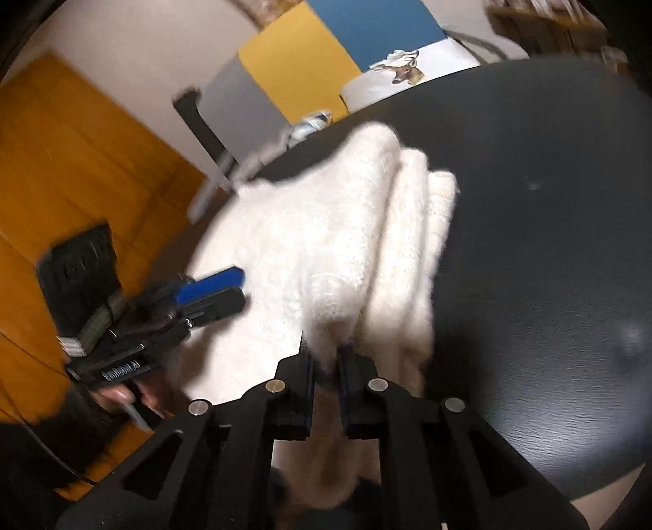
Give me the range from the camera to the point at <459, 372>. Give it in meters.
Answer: 0.136 meters
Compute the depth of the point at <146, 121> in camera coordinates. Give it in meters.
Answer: 1.161 meters
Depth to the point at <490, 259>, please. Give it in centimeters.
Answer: 15.8 centimeters
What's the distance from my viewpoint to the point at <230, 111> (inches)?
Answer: 37.9 inches
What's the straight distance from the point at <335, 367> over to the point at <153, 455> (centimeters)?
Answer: 7.9 centimeters
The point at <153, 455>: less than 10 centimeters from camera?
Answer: yes
